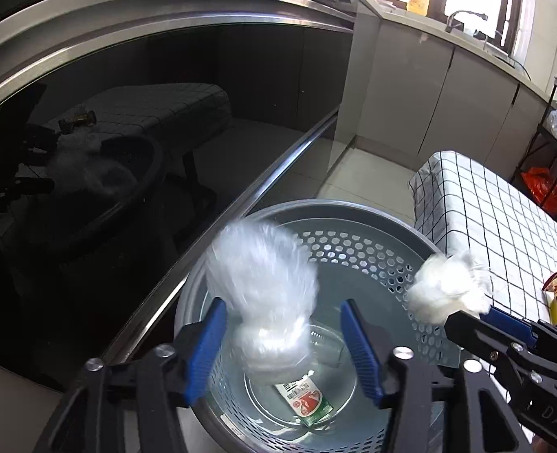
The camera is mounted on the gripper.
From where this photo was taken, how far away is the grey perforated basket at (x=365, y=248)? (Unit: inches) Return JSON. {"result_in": 11.1}
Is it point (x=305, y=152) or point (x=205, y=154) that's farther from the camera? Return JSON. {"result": "point (x=305, y=152)"}
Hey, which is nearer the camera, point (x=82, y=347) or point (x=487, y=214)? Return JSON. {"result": "point (x=82, y=347)"}
